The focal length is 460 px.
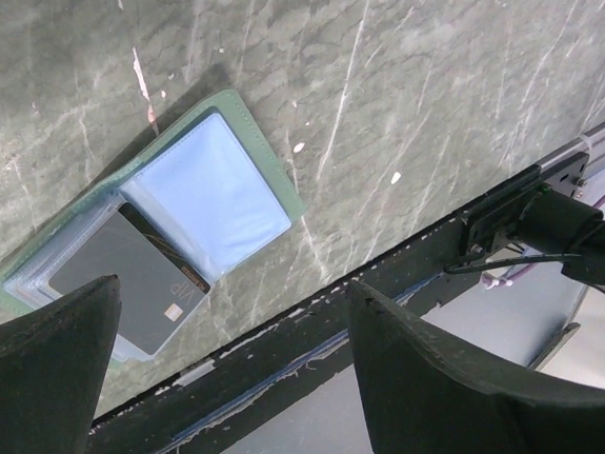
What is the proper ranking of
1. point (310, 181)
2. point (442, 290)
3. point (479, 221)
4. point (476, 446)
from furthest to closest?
1. point (442, 290)
2. point (479, 221)
3. point (310, 181)
4. point (476, 446)

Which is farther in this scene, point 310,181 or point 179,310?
point 310,181

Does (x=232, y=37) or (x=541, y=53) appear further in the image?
(x=541, y=53)

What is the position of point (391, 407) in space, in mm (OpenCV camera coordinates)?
(20, 40, 103)

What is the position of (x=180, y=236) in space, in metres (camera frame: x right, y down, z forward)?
(-0.068, 0.005, 0.247)

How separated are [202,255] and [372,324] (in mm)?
164

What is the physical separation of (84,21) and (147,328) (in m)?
0.16

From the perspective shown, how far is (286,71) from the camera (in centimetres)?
25.3

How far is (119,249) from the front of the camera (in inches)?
8.54

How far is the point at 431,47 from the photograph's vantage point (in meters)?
0.32

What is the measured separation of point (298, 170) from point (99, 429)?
8.75 inches

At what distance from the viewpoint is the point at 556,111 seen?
0.47 meters

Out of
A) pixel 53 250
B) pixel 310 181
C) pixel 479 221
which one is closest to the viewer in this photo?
pixel 53 250

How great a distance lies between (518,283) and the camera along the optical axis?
64.1 centimetres

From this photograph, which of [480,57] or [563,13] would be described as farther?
[563,13]

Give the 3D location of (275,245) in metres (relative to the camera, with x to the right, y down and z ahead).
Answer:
(-0.020, 0.013, 0.316)

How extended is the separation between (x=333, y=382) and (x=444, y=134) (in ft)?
0.84

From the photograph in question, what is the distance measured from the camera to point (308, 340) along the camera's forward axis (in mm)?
399

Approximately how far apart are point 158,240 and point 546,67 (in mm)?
369

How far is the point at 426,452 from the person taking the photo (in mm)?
84

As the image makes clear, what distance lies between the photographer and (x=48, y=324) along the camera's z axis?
0.09 m

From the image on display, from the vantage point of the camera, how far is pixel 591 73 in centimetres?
47.4

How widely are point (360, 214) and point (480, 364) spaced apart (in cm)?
27.7
